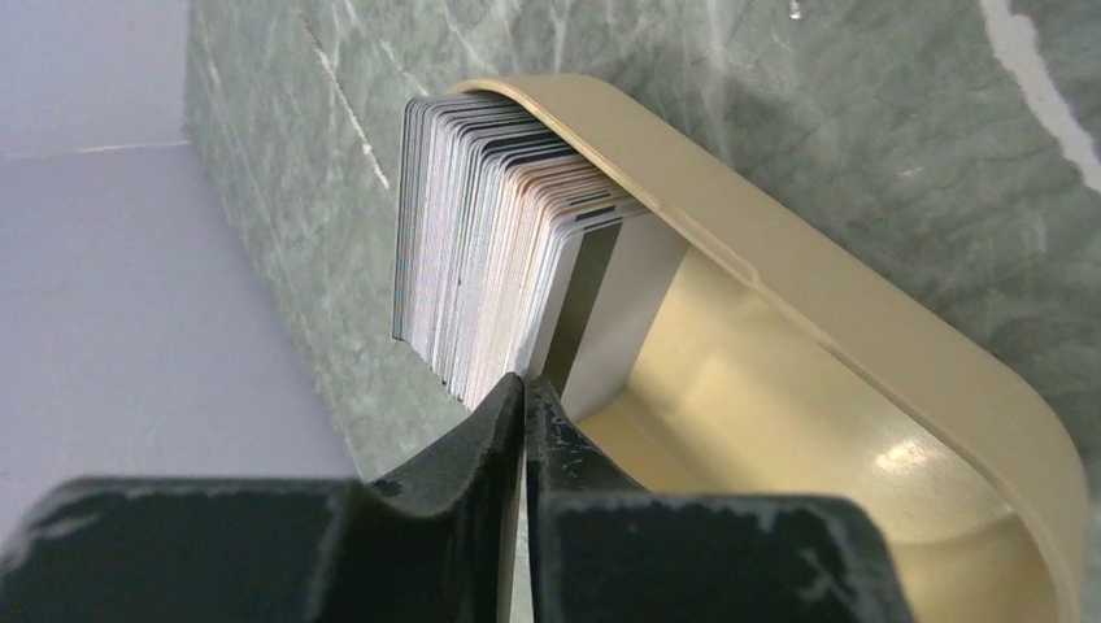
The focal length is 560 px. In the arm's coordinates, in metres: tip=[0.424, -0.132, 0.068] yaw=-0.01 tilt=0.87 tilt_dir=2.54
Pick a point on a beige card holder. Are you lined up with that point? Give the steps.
Beige card holder: at (786, 383)
Going straight down, the gripper lands at: (583, 351)
Offset right in the picture ≈ 0.047 m
Offset up in the picture ≈ -0.004 m
Picture right, in the arm's axes = (cos(yaw), sin(yaw)) = (cos(-0.01), sin(-0.01)) = (1.000, -0.010)
Picture up, in the arm's axes = (-sin(yaw), cos(yaw)) = (0.010, 1.000)
Move = offset right · picture right + offset up · picture up = 0.047 · (1.000, -0.010) + (-0.004) · (0.010, 1.000) = (0.047, -0.004) m
Target = tip + move = (0.424, -0.132) + (0.047, -0.004) = (0.471, -0.136) m
Length of the move = √(0.047² + (-0.004)²) = 0.047 m
Lined up (within 0.02 m)? 0.047 ≥ 0.02, so no
